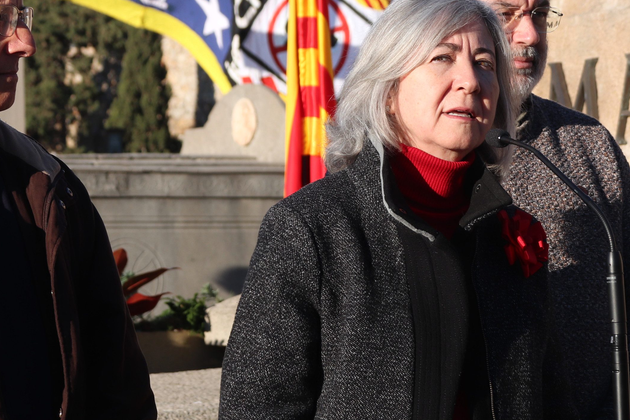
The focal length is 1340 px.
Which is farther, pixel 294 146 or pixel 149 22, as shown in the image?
pixel 149 22

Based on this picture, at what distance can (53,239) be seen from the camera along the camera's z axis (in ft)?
7.13

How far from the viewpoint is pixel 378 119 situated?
213 centimetres

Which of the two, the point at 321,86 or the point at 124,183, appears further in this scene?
the point at 124,183

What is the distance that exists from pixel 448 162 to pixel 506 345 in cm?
31

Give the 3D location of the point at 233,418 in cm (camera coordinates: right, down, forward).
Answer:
(-12, 31, 199)

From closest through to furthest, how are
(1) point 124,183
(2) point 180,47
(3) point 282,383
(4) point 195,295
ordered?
1. (3) point 282,383
2. (4) point 195,295
3. (1) point 124,183
4. (2) point 180,47

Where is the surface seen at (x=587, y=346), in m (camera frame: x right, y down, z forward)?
(0.50, 0.25, 2.43)

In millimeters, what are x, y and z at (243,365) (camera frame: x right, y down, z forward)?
(-106, 230, 1992)

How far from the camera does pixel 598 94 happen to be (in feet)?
16.4

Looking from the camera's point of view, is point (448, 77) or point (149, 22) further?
point (149, 22)

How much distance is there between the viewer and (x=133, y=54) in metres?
27.4

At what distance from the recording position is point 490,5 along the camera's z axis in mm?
2377

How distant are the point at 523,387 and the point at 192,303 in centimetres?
386

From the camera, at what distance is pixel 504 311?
2046mm

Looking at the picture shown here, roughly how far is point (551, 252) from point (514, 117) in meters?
0.29

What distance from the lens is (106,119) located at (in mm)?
29626

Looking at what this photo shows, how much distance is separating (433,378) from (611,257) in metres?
0.32

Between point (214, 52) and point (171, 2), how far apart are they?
16.7 inches

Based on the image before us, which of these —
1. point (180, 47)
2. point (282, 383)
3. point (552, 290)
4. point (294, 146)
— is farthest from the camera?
point (180, 47)

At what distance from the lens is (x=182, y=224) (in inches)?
309

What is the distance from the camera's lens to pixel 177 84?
91.6 feet

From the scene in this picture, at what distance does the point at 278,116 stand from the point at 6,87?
776 cm
